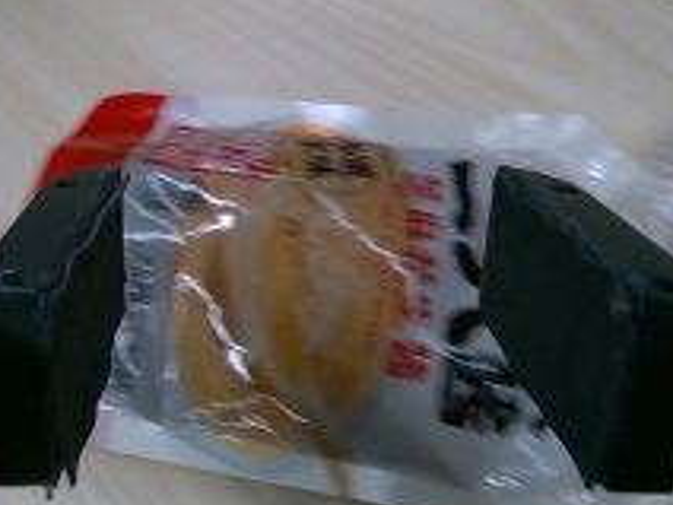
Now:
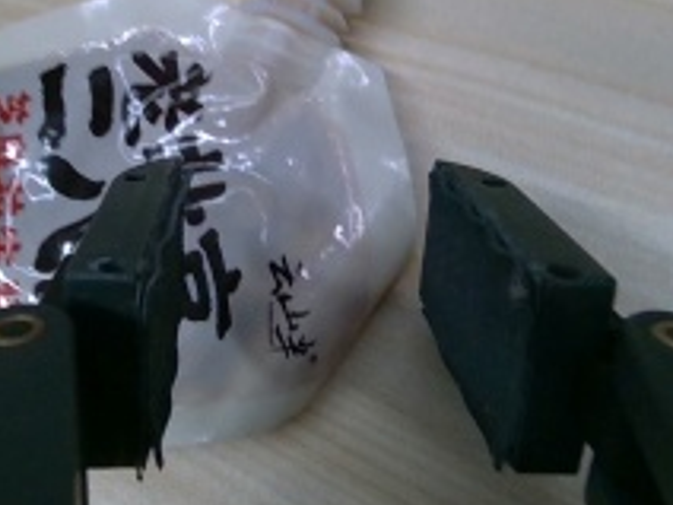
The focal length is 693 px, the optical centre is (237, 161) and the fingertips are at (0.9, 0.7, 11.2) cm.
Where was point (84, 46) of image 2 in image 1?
[488, 150]
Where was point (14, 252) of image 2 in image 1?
[425, 318]
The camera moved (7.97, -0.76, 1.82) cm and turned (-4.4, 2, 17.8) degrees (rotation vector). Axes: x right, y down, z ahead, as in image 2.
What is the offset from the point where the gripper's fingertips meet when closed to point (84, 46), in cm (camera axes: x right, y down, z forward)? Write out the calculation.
Match in image 1: (488, 150)
Lens distortion: small
With the camera's turn undone = (488, 150) rotated by (4.4, -2, -17.8) degrees = (440, 25)
Disparity in x = 440 - 84 = 356 px
Pixels from centre = 440 - 237 = 203 px
Depth = (focal length * move right - pixels from centre * move ahead) / disparity = (693 * 7.97 - 203 * 1.82) / 356 = (5523.21 - 369.46) / 356 = 5153.75 / 356 = 14.5 cm
Right of the camera = (x - centre x) * depth / focal length = (84 - 237) * 14.5 / 693 = -3.2 cm
Down from the camera = (y - centre y) * depth / focal length = (46 - 161) * 14.5 / 693 = -2.4 cm
Offset = (right, down, depth) - fingertips = (-3.2, -2.4, 14.5) - (0.9, 0.7, 11.2) = (-4.1, -3.1, 3.3) cm
Between the fingers? no
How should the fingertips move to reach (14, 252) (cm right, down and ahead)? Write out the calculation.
Match in image 1: (425, 318)
Lens distortion: small
With the camera's turn undone = (425, 318) rotated by (4.4, -2, -17.8) degrees = (428, 203)
Disparity in x = 428 - 14 = 414 px
Pixels from centre = 428 - 237 = 191 px
Depth = (focal length * move right - pixels from centre * move ahead) / disparity = (693 * 7.97 - 191 * 1.82) / 414 = (5523.21 - 347.62) / 414 = 5175.59 / 414 = 12.5 cm
Right of the camera = (x - centre x) * depth / focal length = (14 - 237) * 12.5 / 693 = -4.0 cm
Down from the camera = (y - centre y) * depth / focal length = (252 - 161) * 12.5 / 693 = 1.6 cm
Offset = (right, down, depth) - fingertips = (-4.0, 1.6, 12.5) - (0.9, 0.7, 11.2) = (-4.9, 0.9, 1.3) cm
Between the fingers? maybe
